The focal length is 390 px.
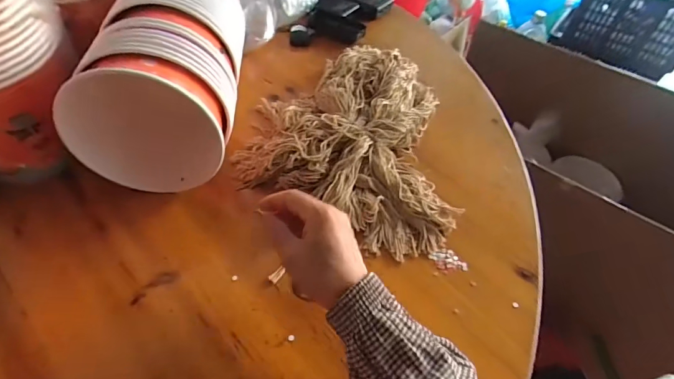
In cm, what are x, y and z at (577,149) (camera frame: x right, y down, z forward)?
(79.4, -13.0, 127.3)

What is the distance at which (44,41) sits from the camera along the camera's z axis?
39.8 cm

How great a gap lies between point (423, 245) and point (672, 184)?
924 millimetres

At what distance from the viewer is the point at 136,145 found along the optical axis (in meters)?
0.430

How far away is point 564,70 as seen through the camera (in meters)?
1.262

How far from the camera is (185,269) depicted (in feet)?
1.339

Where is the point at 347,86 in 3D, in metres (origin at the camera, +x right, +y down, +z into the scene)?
(0.014, -0.145, 0.544)

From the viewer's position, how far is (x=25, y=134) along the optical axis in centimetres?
41.8

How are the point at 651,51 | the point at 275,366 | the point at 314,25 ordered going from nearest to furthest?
the point at 275,366, the point at 314,25, the point at 651,51

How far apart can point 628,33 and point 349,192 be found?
5.470 ft

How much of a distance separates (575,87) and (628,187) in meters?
0.354

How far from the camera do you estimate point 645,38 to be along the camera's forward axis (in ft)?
4.882

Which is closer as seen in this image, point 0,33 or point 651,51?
point 0,33

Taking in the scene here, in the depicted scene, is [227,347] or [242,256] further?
[242,256]

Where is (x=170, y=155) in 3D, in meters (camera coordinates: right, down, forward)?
(-0.194, -0.040, 0.450)

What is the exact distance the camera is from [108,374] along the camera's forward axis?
0.336 m

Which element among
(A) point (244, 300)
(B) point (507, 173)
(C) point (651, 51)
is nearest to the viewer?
(A) point (244, 300)

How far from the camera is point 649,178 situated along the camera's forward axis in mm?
1042

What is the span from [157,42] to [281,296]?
0.944 ft

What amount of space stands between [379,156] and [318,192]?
3.65 inches

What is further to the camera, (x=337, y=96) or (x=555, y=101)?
(x=555, y=101)

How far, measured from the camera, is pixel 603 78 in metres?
1.143

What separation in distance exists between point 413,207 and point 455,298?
109mm
